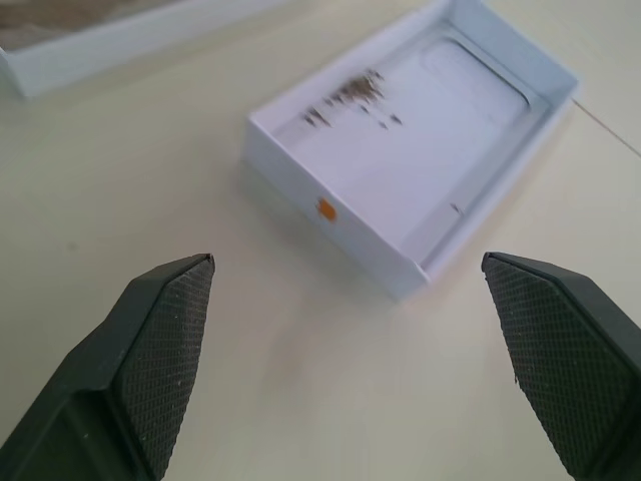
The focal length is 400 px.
real distance the spot at (587, 440) to the lid seen at (410, 139) - 187 mm
the lid seen at (410, 139) camera distance - 228 mm
est. distance the spot at (533, 278) to the spot at (59, 26) - 231 mm
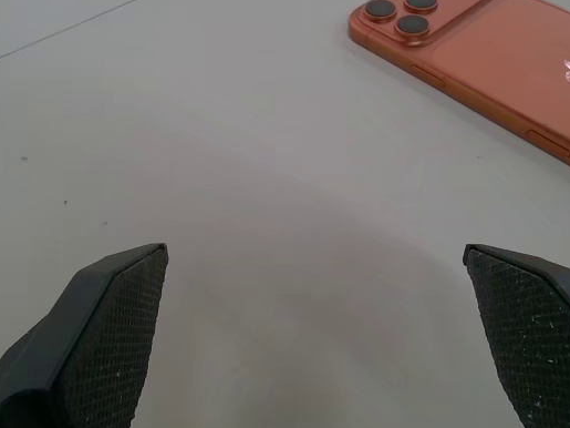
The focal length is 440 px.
real distance the spot at (339, 22) to the spot at (551, 275) - 195 mm
the spot at (558, 163) camera distance - 167 mm
est. distance the spot at (111, 375) to the spot at (558, 163) - 171 mm
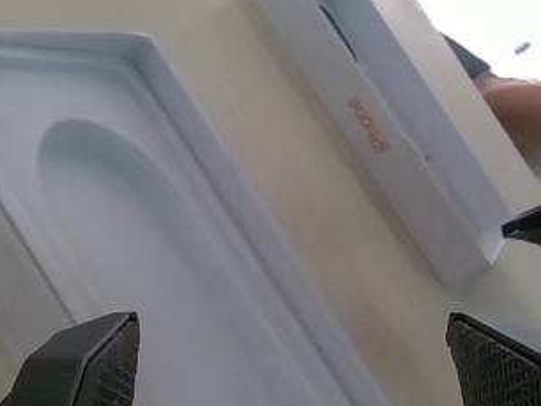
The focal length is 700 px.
real distance the spot at (522, 396) to the spot at (414, 299) - 254 mm
the spot at (297, 113) camera distance - 339 mm
est. distance the spot at (297, 113) to the spot at (304, 364) - 151 mm
